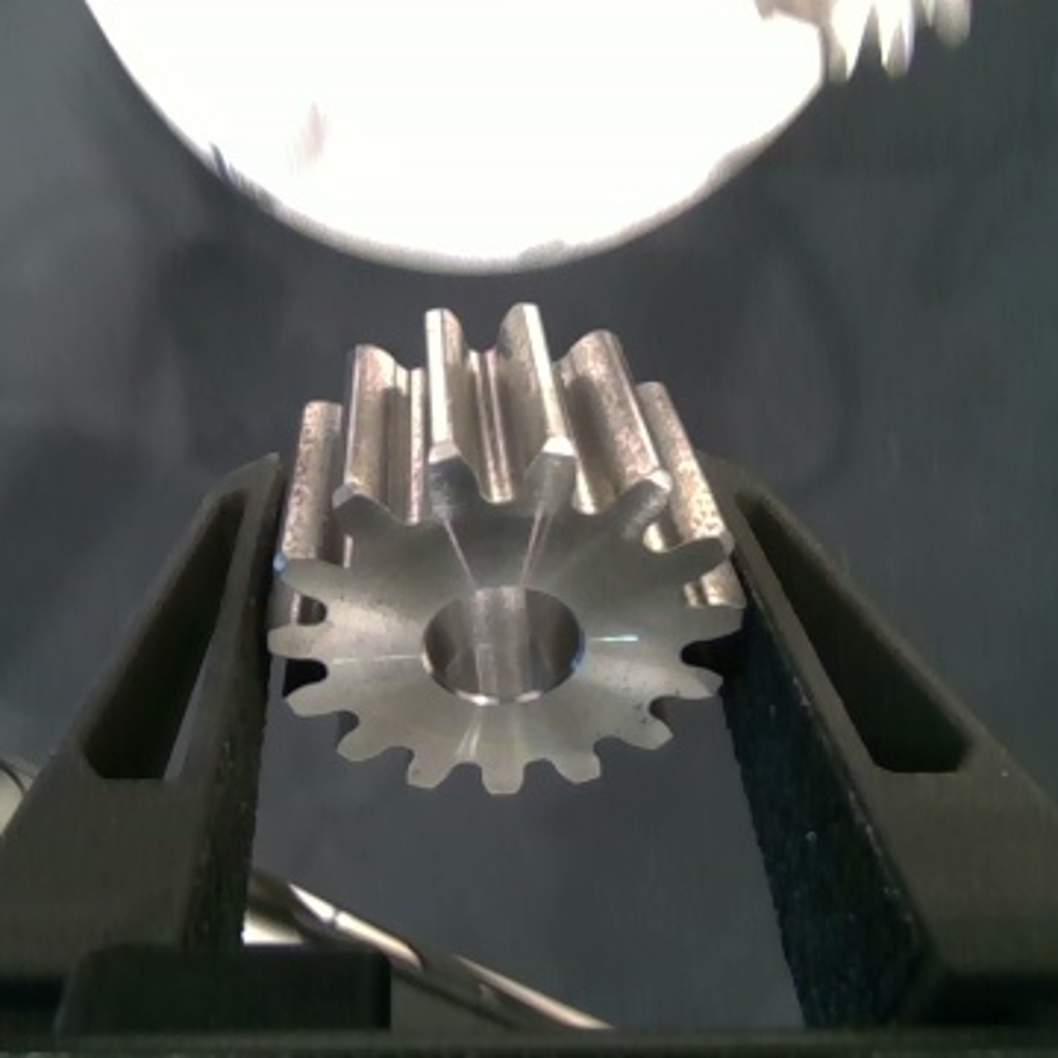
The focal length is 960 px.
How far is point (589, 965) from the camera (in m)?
0.322
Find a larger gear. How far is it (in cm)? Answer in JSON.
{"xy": [506, 542], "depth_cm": 9.2}
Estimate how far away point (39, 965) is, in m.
0.063
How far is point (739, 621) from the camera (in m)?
0.096
